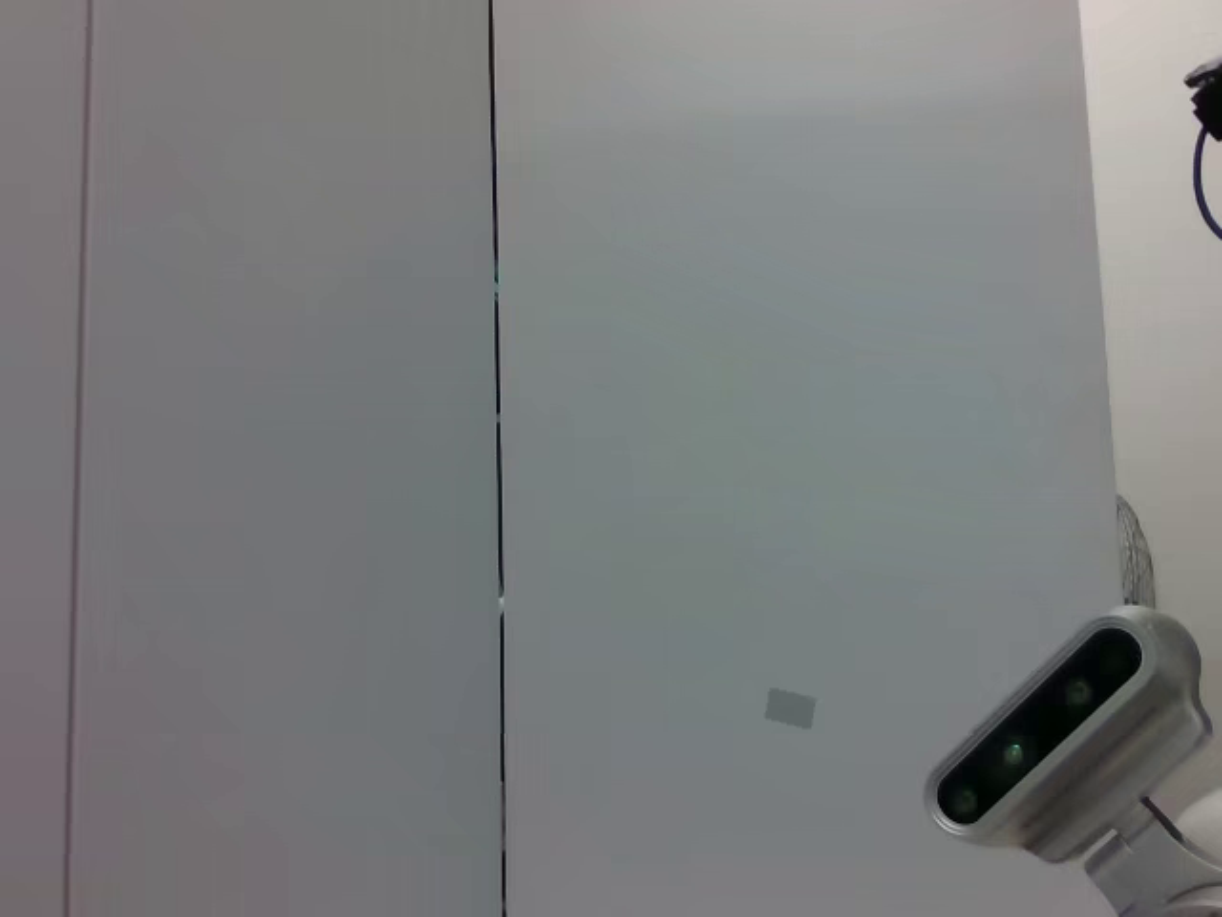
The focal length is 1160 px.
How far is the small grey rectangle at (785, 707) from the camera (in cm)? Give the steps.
True size ~ 3.2 cm
Opposite edges: (766, 703), (814, 714)
Size in the image = sqrt((814 - 766)**2 + (714 - 703)**2) = 49 px
Depth = focal length * true size / size in the image = 1160 * 3.2 / 49 = 75.8 cm
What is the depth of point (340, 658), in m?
0.636
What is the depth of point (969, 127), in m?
0.768
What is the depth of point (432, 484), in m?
0.755
